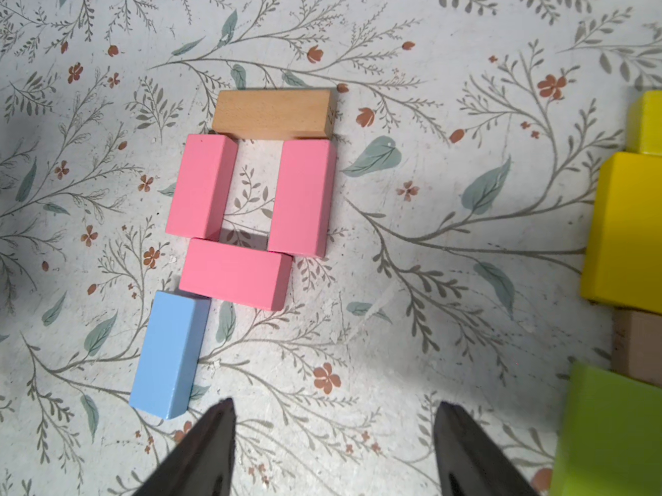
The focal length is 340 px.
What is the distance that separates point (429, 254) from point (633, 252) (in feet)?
0.27

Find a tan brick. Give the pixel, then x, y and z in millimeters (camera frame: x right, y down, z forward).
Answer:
(273, 114), at (-34, -75, 198)

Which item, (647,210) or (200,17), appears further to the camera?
(200,17)

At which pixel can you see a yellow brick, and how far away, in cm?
(640,231), 13.6 cm

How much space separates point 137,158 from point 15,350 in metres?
0.15

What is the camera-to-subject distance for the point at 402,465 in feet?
0.54

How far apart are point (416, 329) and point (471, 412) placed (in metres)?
0.04

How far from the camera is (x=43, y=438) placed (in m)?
0.23

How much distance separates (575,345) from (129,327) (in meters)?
0.25

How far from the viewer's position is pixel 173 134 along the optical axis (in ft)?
0.78

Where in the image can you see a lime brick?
[613,450]

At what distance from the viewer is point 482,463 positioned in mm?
74

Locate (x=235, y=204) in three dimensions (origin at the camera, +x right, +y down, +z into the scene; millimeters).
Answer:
(-60, -26, 214)

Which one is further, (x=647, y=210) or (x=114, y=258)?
(x=114, y=258)

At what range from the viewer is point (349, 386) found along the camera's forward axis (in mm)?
176

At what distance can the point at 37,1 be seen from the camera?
12.14 inches

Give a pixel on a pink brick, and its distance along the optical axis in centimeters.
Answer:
[201, 185], 20.5 centimeters

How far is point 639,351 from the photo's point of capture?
0.430ft

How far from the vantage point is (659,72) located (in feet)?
0.51

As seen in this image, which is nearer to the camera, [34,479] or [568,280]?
[568,280]

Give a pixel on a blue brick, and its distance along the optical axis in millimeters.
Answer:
(171, 355), 193 millimeters

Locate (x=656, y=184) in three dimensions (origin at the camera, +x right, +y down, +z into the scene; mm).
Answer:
(135, -25, 136)
